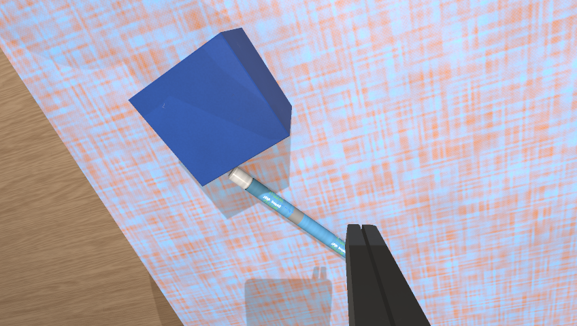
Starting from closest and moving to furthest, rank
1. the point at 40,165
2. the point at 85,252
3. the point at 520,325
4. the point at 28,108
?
1. the point at 520,325
2. the point at 28,108
3. the point at 40,165
4. the point at 85,252

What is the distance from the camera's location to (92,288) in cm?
119.8

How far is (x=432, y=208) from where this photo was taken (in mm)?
216

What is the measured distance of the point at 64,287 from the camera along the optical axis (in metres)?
1.199

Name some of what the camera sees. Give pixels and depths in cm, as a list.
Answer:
- cube [217,106]: 13.5 cm
- pen [287,210]: 20.9 cm

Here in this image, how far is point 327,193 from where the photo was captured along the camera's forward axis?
0.213 meters

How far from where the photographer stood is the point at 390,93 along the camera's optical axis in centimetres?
18.2

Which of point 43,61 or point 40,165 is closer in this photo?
point 43,61

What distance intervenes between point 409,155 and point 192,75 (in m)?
0.141

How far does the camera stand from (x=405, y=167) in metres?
0.202

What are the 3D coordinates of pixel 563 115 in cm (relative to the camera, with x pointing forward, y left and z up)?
(18.4, -16.5, 2.9)

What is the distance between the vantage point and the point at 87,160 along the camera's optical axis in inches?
8.16

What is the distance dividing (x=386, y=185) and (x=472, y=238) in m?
0.081

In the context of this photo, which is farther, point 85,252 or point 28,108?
point 85,252

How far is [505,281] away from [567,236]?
0.055 m

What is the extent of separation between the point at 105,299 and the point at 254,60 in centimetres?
141.4

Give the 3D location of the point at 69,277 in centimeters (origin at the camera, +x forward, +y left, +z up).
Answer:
(117.4, 83.7, -43.9)

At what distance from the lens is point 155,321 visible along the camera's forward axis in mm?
1271
